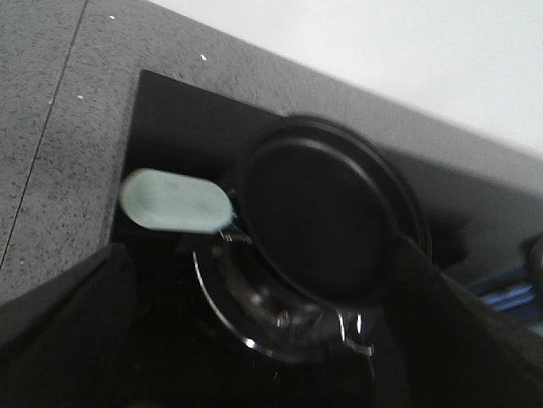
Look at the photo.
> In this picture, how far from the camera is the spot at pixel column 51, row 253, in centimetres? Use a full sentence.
From the lens, the spot at pixel column 51, row 253 is about 28.2cm away.
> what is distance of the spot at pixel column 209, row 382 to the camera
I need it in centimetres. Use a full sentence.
The z-distance from the camera to the spot at pixel column 209, row 382 is 28.5cm.
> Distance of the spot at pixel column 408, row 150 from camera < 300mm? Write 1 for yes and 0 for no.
0
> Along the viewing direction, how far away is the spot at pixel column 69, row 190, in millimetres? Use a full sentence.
In this image, the depth of the spot at pixel column 69, row 190 is roughly 309mm.
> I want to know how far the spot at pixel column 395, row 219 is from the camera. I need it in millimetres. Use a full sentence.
The camera is separated from the spot at pixel column 395, row 219 by 357mm.
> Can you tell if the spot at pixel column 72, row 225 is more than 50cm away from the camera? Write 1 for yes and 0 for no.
0
